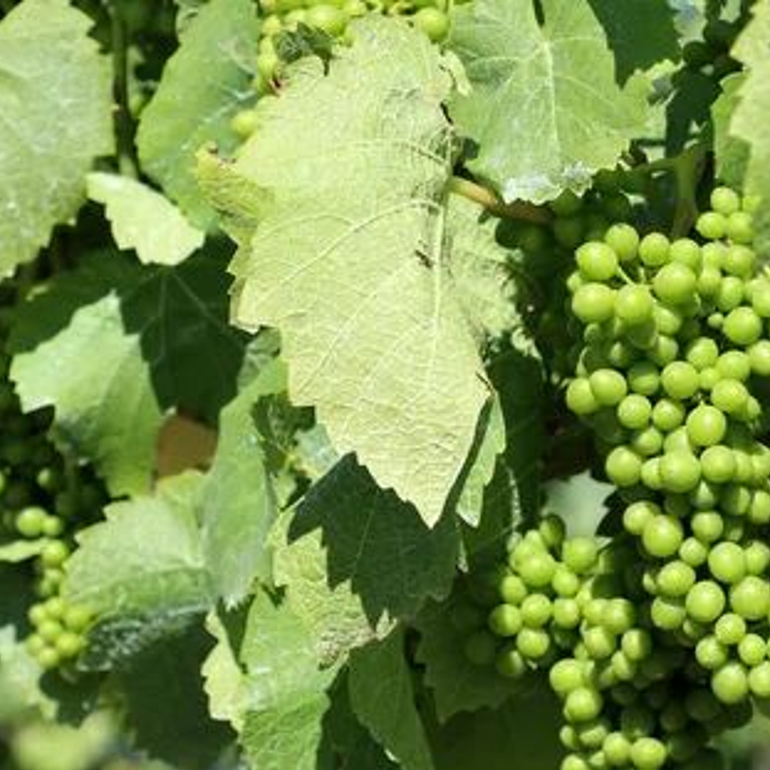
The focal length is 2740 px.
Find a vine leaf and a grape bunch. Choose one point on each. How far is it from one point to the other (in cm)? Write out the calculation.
Vine leaf: at (370, 261), depth ≈ 65.4 cm
Grape bunch: at (667, 538), depth ≈ 64.3 cm
Difference across the image ≈ 9.6 cm
Depth difference = 65.4 - 64.3 = 1.1 cm
Total distance = √(difference across the image² + depth difference²) = √(9.6² + 1.1²) = 9.7 cm
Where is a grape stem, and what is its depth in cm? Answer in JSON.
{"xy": [498, 204], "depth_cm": 68.1}
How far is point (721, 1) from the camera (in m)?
0.68
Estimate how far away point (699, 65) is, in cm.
69.1
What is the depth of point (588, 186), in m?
0.67
